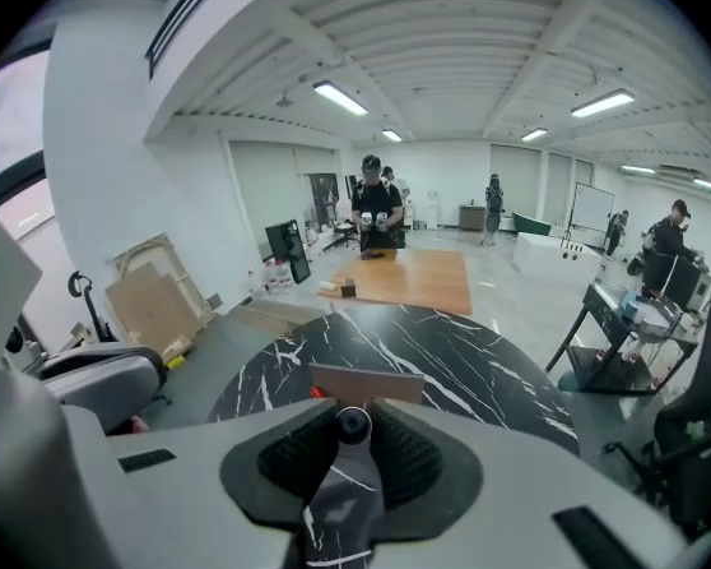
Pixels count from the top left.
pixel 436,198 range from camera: 551.1 cm
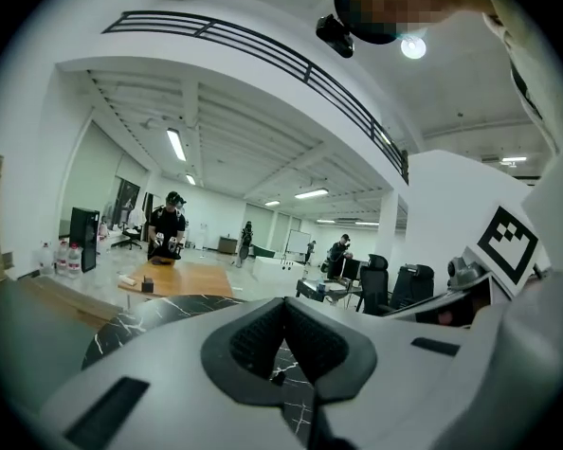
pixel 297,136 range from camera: 199.7 cm
